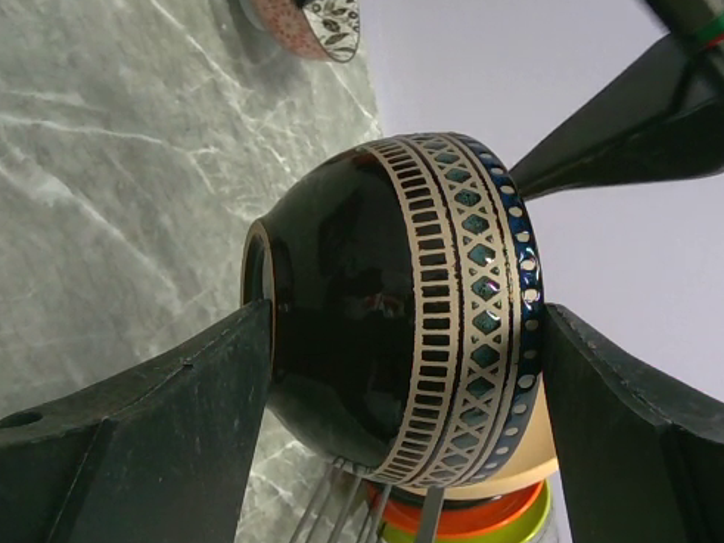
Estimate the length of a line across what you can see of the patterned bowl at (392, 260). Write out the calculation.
Actual size ≈ 9.2 cm
Opposite edges: (372, 143), (418, 486)
Size in the image = √((418 - 372)² + (486 - 143)²) = 346 px
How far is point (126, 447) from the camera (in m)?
0.073
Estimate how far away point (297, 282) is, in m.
0.145
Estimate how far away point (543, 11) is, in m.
0.596
